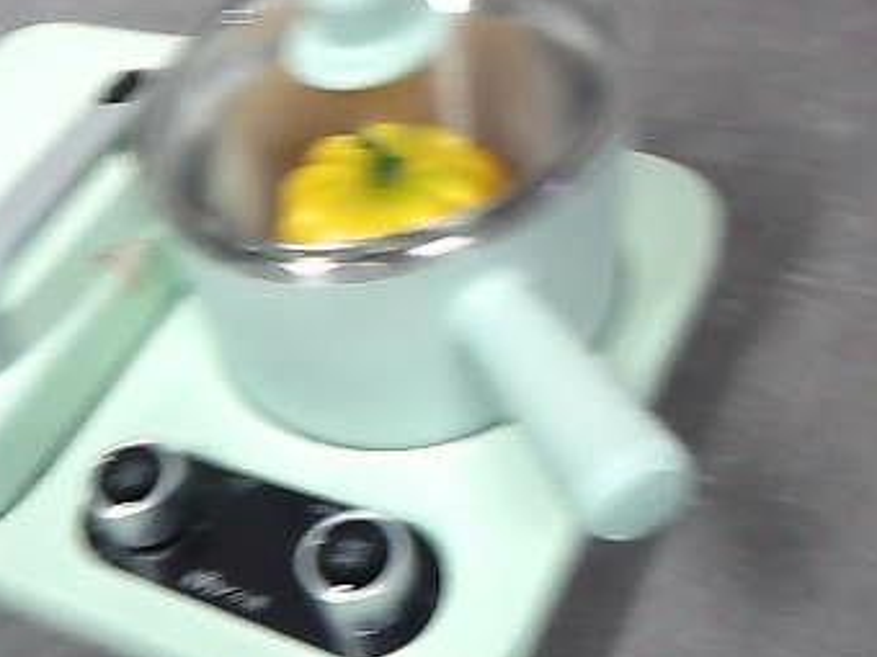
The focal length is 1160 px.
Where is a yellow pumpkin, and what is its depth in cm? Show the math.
Position in the image: (380, 179)
Endpoints: (276, 204), (487, 152)
Size in pixels = √((487 - 276)² + (204 - 152)²) = 217 px
Real size ≈ 7.5 cm
Distance from the camera = focal length · real size / size in pixels = 1160 · 7.5 / 217 = 40.1 cm
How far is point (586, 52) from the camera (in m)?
0.35
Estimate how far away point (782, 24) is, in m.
0.56
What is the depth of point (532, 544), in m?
0.35
